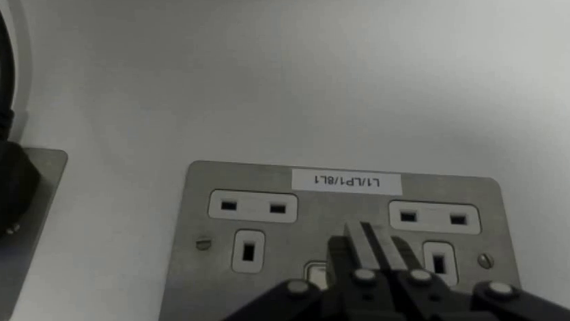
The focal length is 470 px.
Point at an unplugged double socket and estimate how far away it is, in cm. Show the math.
Pixel: (314, 232)
Edges: (171, 256), (502, 199)
Size in pixels = √((502 - 171)² + (256 - 199)²) = 336 px
Actual size ≈ 15.2 cm
Distance = focal length × actual size / size in pixels = 470 × 15.2 / 336 = 21.3 cm
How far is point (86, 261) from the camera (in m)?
0.199
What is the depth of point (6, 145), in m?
0.201
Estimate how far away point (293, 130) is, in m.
0.235
